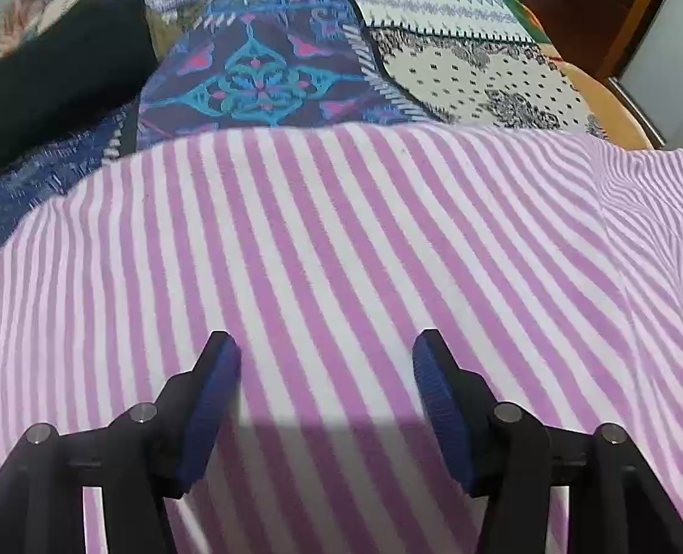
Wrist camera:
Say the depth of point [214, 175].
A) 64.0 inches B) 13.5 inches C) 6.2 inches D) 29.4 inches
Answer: C) 6.2 inches
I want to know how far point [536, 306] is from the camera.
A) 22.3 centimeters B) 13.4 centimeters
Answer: B) 13.4 centimeters
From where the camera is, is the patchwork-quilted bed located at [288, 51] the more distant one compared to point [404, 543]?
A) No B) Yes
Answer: B) Yes
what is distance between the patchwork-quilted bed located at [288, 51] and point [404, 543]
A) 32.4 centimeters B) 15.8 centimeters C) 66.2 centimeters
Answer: A) 32.4 centimeters
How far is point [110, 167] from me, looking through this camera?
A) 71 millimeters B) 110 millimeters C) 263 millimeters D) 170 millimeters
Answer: D) 170 millimeters
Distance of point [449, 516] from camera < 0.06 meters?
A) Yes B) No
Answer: B) No
